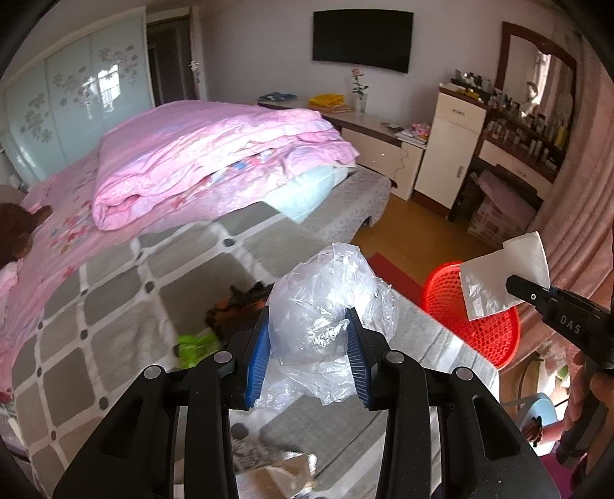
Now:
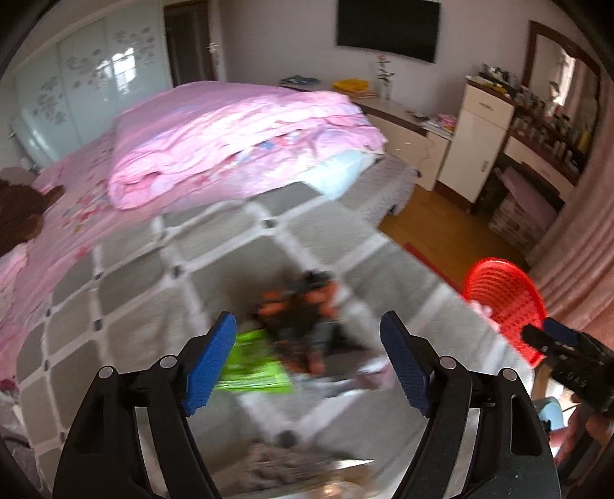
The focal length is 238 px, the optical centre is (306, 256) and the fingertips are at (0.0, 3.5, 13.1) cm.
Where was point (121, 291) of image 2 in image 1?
[103, 305]
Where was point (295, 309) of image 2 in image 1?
[244, 316]
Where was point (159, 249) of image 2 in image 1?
[136, 267]
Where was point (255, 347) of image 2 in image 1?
[208, 349]
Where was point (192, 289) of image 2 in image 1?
[161, 302]
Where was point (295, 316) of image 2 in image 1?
[244, 322]
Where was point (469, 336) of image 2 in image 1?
[421, 338]
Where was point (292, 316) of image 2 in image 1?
[242, 322]
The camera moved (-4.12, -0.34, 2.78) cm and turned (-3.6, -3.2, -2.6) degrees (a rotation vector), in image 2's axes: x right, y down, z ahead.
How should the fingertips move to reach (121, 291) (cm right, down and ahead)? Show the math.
Same point in image 1: (103, 305)
Lens distortion: too large to triangulate
Depth by eye ~ 21.9 cm
Right of the camera ~ -22.3 cm
Down from the camera ~ 4.3 cm
Offset = (right, down, depth) - fingertips = (-22.3, 4.3, 21.9) - (0.0, 3.5, 13.1) = (-22.3, 0.8, 8.8) cm
Between the fingers? no
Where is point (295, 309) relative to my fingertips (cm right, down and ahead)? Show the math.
Same point in image 1: (244, 316)
Lens distortion: too large to triangulate
Depth by eye ~ 17.8 cm
Right of the camera ~ -0.9 cm
Down from the camera ~ 4.1 cm
Offset = (right, down, depth) - fingertips = (-0.9, 4.1, 17.8) - (0.0, 3.5, 13.1) = (-0.9, 0.6, 4.7) cm
Between the fingers? no
